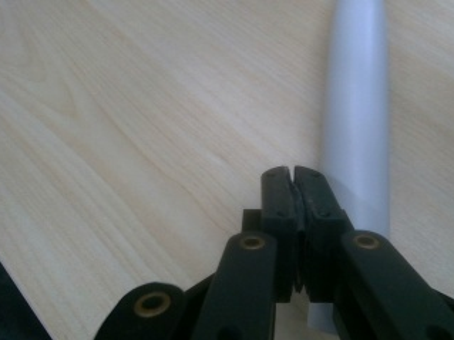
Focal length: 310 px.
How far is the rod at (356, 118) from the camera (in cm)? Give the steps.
Actual span ~ 2.6 cm
Edges: (325, 118), (387, 118)
Apparent span = 387 - 325 = 62 px
Depth = focal length * actual span / apparent span = 310 * 2.6 / 62 = 13.0 cm
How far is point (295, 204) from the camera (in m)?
0.087
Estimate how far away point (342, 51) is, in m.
0.135
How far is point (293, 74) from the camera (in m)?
0.149
